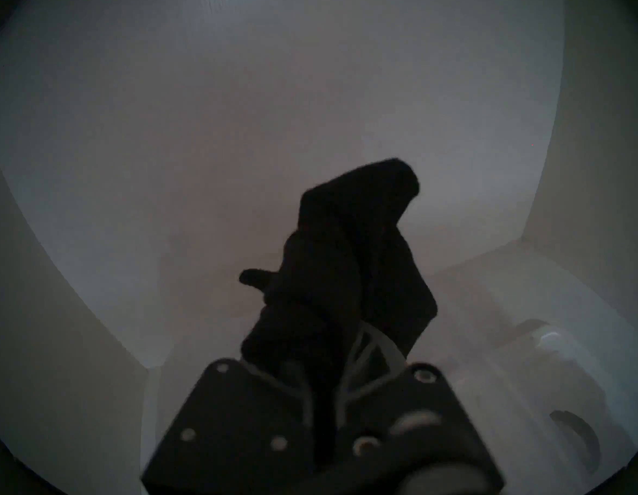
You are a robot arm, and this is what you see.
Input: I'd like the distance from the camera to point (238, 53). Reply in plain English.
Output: Point (238, 53) sits about 262 mm away.
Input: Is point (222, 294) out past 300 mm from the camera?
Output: yes
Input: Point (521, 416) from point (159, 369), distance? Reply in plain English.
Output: About 647 mm, straight-line.
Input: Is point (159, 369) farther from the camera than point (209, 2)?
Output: yes
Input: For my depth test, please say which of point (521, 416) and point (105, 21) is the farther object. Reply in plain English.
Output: Point (521, 416), by depth.
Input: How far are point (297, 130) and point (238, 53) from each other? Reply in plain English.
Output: Around 113 mm.
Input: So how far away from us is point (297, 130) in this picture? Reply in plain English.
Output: About 332 mm from the camera.
